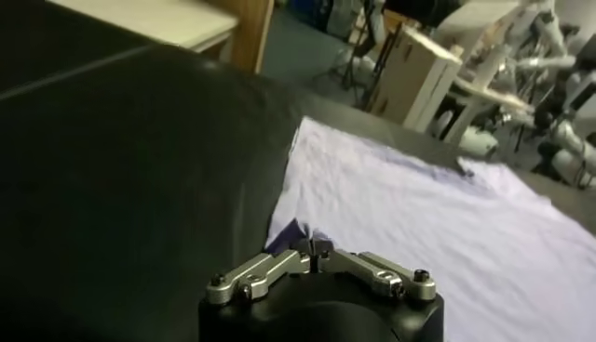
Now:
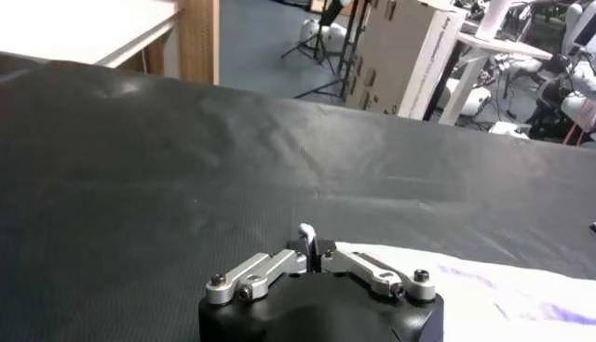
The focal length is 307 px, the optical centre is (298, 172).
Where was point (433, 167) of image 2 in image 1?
[381, 143]
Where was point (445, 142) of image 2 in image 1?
[398, 134]
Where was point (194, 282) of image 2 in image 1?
[238, 147]
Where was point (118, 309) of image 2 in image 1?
[206, 146]
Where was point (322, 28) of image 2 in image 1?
[354, 59]
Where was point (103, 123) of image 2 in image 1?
[195, 80]
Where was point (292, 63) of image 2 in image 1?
[322, 86]
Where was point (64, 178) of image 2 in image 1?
[179, 98]
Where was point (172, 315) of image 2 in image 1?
[228, 153]
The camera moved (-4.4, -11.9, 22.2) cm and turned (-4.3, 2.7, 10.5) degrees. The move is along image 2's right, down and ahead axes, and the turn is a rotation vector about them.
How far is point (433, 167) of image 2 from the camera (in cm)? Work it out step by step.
Same point in image 1: (381, 143)
Lens distortion: small
Without the rotation = (381, 143) rotated by (4.3, -2.7, -10.5) degrees = (358, 107)
Disparity in x = 358 - 433 = -75 px
Pixels from centre = 358 - 298 = 60 px
Depth = (focal length × move right - pixels from centre × move ahead) / disparity = (307 × (-4.4) - 60 × 22.2) / (-75) = (-1350.8 - 1332) / (-75) = -2682.8 / (-75) = 35.8 cm
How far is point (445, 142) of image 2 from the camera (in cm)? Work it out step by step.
Same point in image 1: (398, 134)
Lens distortion: small
Without the rotation = (398, 134) rotated by (4.3, -2.7, -10.5) degrees = (373, 95)
Disparity in x = 373 - 445 = -72 px
Pixels from centre = 373 - 298 = 75 px
Depth = (focal length × move right - pixels from centre × move ahead) / disparity = (307 × (-4.4) - 75 × 22.2) / (-72) = (-1350.8 - 1665) / (-72) = -3015.8 / (-72) = 41.9 cm
